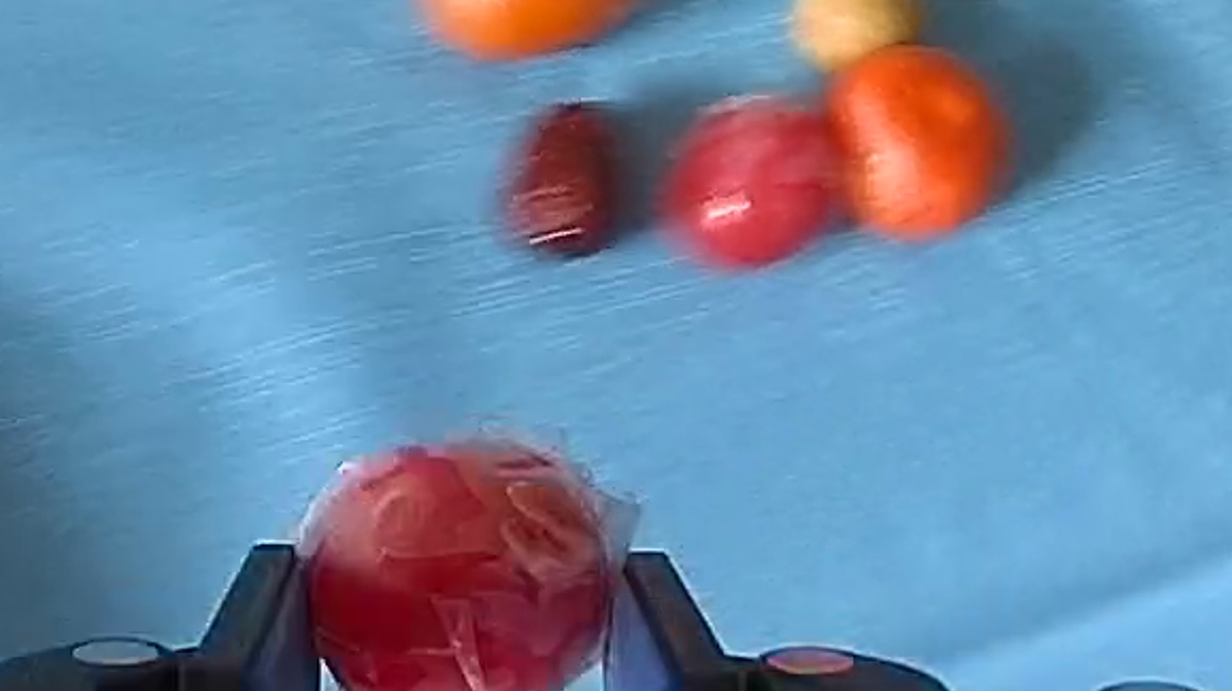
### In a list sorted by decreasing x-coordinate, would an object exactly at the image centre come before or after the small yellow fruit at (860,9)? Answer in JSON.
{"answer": "after"}

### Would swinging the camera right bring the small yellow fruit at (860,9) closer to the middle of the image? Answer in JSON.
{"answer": "yes"}

